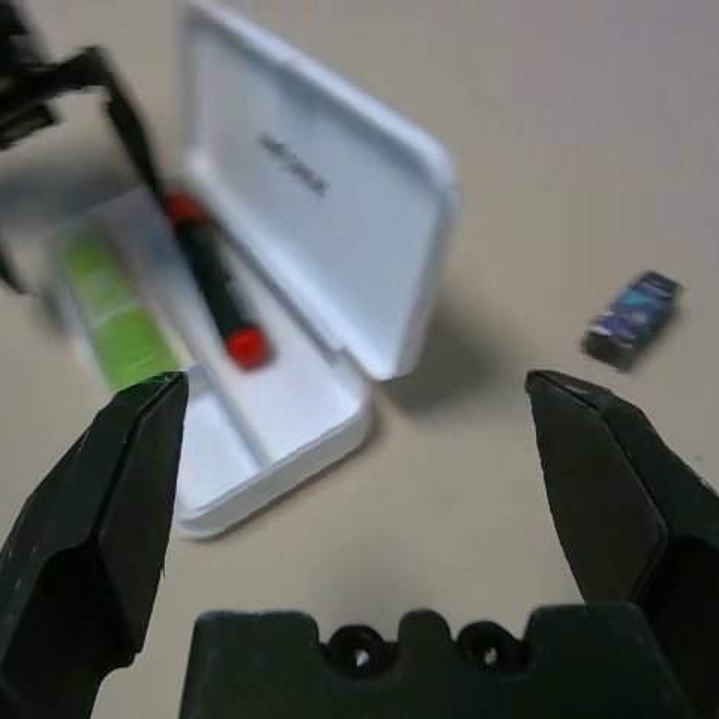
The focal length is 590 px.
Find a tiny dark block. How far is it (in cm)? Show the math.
Position in the image: (635, 318)
Edge pixels: (611, 301), (655, 338)
Size in the image = sqrt((655 - 611)^2 + (338 - 301)^2) = 57 px
Physical size ≈ 2.2 cm
Depth = focal length * physical size / size in the image = 590 * 2.2 / 57 = 22.8 cm
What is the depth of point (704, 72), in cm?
35.1
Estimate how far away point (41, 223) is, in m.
0.341
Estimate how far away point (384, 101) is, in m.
0.376
